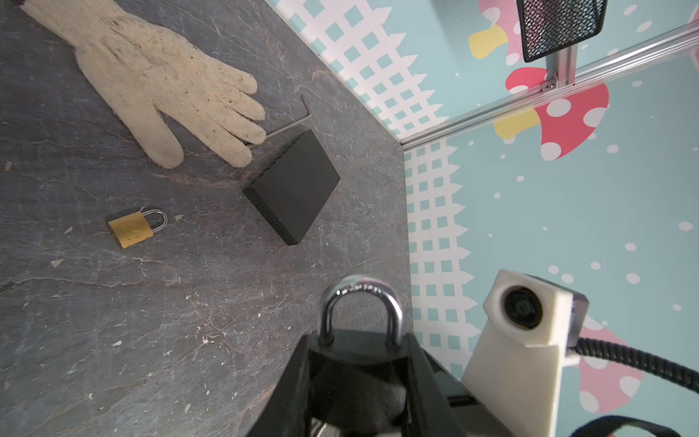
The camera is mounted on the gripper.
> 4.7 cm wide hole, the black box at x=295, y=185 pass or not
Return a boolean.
False
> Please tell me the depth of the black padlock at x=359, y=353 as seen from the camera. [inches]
Roughly 3.0 in.
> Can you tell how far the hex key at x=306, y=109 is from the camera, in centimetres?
Roughly 45.1 cm.
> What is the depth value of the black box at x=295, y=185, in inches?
Roughly 14.4 in.
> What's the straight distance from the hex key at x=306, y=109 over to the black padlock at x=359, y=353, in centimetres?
Roughly 44.2 cm.
